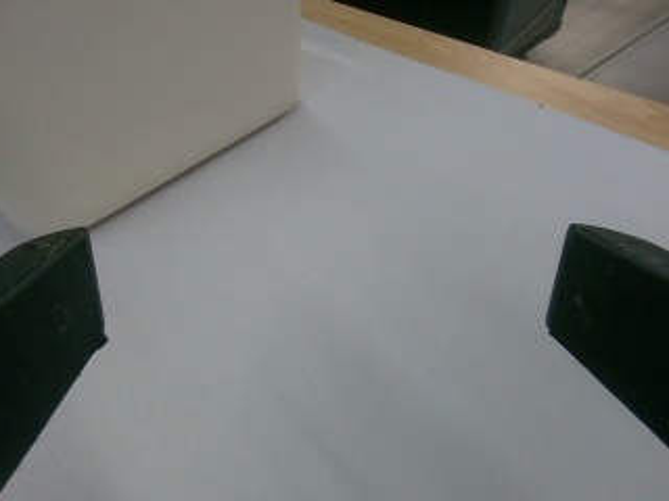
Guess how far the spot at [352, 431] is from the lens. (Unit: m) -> 0.201 meters.
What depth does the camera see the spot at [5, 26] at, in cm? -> 19.0 centimeters.
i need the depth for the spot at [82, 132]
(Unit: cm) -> 24.4 centimeters.
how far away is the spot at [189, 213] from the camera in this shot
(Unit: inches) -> 11.8 inches.
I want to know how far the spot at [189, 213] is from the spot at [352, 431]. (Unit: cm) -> 17.8 centimeters.
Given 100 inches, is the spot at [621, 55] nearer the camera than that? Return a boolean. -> True
